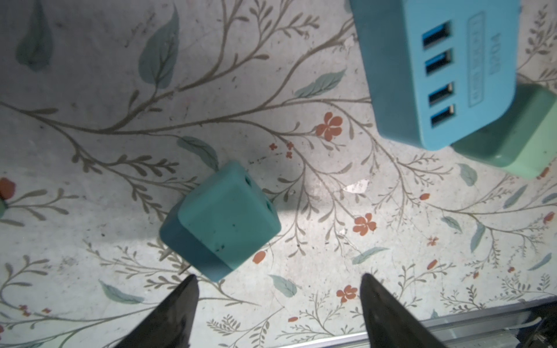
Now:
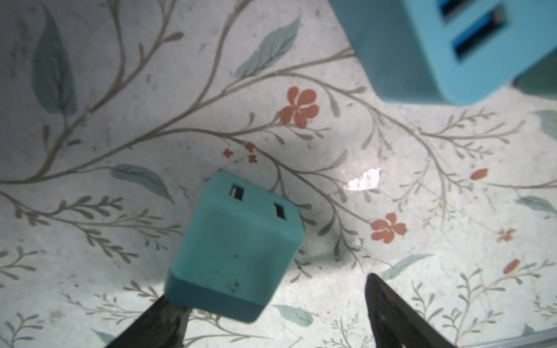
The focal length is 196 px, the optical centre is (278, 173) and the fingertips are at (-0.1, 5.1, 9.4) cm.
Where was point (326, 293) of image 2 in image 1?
[312, 269]
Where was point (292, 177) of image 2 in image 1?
[312, 174]
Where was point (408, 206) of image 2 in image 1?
[380, 210]
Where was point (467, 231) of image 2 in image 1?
[411, 235]
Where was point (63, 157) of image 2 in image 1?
[141, 119]
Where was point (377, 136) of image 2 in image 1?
[372, 158]
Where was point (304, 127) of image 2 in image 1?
[329, 140]
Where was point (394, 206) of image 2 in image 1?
[372, 208]
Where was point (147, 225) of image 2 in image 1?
[191, 190]
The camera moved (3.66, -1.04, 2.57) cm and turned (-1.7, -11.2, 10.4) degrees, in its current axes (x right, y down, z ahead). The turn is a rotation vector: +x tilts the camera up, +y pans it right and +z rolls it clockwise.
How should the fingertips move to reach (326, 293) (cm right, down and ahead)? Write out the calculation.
Match in image 1: (312, 269)
Lens distortion: small
With the camera's turn undone = (312, 269) rotated by (1.7, 11.2, -10.4) degrees = (370, 256)
Disparity in x = 370 - 326 = 44 px
Pixels from centre = 370 - 278 = 92 px
Depth = (focal length * move right - pixels from centre * move ahead) / disparity = (196 * 3.66 - 92 * 2.57) / 44 = (717.36 - 236.44) / 44 = 480.92 / 44 = 10.9 cm
Right of the camera ~ 2.6 cm
Down from the camera ~ 6.2 cm
Offset = (right, down, depth) - fingertips = (2.6, 6.2, 10.9) - (-0.1, 5.1, 9.4) = (2.7, 1.1, 1.5) cm
Between the fingers? maybe
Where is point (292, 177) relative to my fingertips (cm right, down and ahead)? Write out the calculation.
Match in image 1: (312, 174)
Lens distortion: small
With the camera's turn undone = (312, 174) rotated by (1.7, 11.2, -10.4) degrees = (352, 158)
Disparity in x = 352 - 292 = 60 px
Pixels from centre = 352 - 278 = 74 px
Depth = (focal length * move right - pixels from centre * move ahead) / disparity = (196 * 3.66 - 74 * 2.57) / 60 = (717.36 - 190.18) / 60 = 527.18 / 60 = 8.8 cm
Right of the camera = (x - centre x) * depth / focal length = (292 - 278) * 8.8 / 196 = 0.6 cm
Down from the camera = (y - centre y) * depth / focal length = (177 - 173) * 8.8 / 196 = 0.2 cm
Offset = (right, down, depth) - fingertips = (0.6, 0.2, 8.8) - (-0.1, 5.1, 9.4) = (0.7, -4.9, -0.6) cm
Between the fingers? no
